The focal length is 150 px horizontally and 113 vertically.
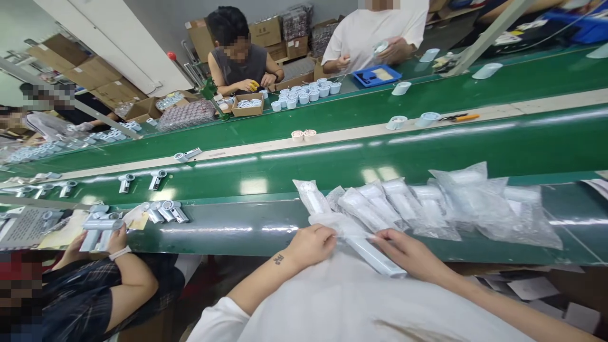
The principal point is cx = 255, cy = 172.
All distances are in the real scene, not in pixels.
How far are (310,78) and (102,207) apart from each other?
2303 mm

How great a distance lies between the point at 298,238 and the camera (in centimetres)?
32.9

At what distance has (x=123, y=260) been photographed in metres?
0.59

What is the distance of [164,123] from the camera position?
1.12 metres

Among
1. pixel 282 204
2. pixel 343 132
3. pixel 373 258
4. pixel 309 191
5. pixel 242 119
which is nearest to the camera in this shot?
pixel 373 258

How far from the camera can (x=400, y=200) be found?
0.47 meters

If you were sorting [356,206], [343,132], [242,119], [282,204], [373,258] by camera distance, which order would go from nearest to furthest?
1. [373,258]
2. [356,206]
3. [282,204]
4. [343,132]
5. [242,119]

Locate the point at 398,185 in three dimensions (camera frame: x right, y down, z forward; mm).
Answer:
(478, 57, 498)

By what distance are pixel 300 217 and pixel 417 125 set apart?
2.434 feet

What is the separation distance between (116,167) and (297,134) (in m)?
1.29

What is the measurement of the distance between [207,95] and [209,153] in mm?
423

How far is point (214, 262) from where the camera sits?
47.04 inches

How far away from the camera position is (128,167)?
104.7 centimetres

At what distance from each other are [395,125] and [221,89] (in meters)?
1.16

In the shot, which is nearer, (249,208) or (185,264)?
(249,208)

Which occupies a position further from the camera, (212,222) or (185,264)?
(185,264)

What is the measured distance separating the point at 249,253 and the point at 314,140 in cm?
70.3

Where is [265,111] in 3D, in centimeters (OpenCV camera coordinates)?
(6.6, -51.5, 96.3)

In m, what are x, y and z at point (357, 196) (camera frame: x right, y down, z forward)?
(0.339, 0.105, 0.494)

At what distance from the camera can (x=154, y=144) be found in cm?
122.0

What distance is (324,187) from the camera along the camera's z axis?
2.221 feet

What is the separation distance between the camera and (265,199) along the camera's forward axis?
661mm

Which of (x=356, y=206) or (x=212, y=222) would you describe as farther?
(x=212, y=222)
